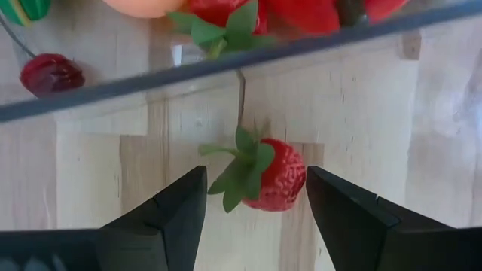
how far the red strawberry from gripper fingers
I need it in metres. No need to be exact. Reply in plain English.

The distance separating the red strawberry from the fingertips is 0.01 metres.

